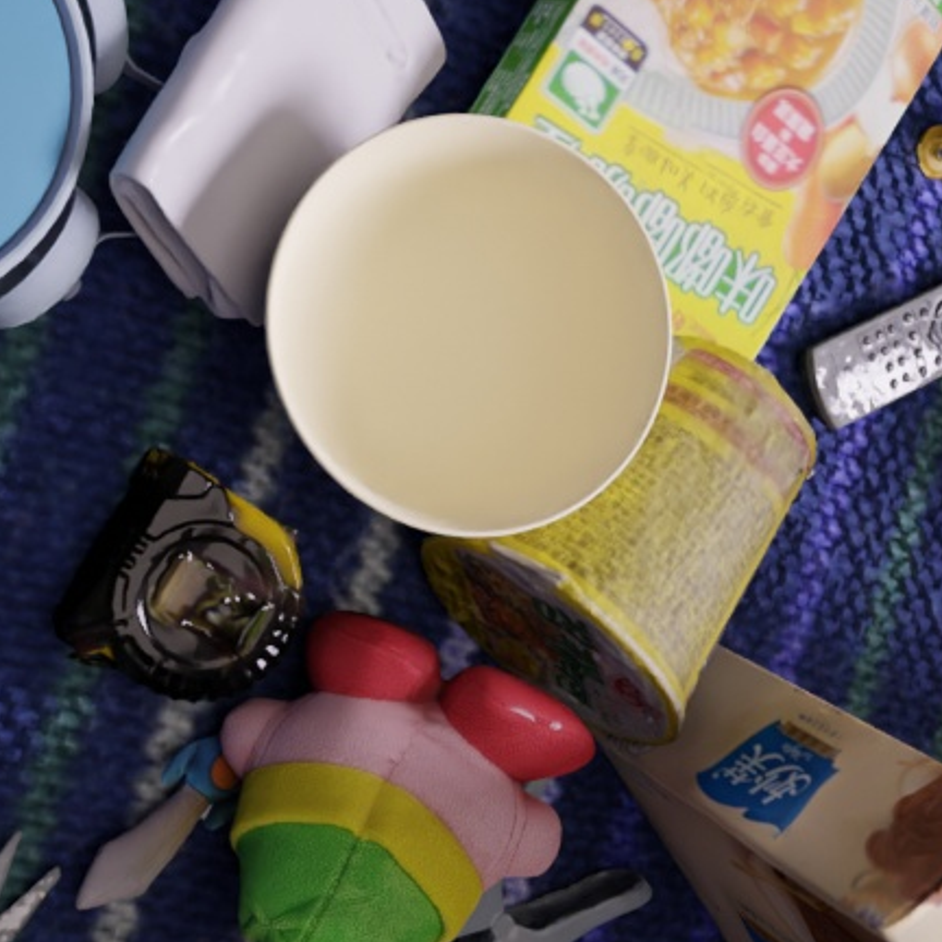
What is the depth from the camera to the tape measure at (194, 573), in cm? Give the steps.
Edge pixels: (197, 464), (82, 661)
True size across the view ≈ 6.8 cm
Apparent size = sqrt((197 - 82)^2 + (661 - 464)^2) = 228 px
Focal length ≈ 2000 px
Distance = focal length * true size / apparent size = 2000 * 6.8 / 228 = 59.6 cm
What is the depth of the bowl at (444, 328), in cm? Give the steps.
Edge pixels: (468, 115), (468, 538)
True size across the view ≈ 12.5 cm
Apparent size = 538 - 115 = 423 px
Distance = focal length * true size / apparent size = 2000 * 12.5 / 423 = 59.1 cm
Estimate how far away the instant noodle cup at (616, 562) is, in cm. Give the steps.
Edge pixels: (500, 668), (812, 425)
True size across the view ≈ 12.6 cm
Apparent size = sqrt((812 - 500)^2 + (668 - 425)^2) = 395 px
Distance = focal length * true size / apparent size = 2000 * 12.6 / 395 = 63.8 cm
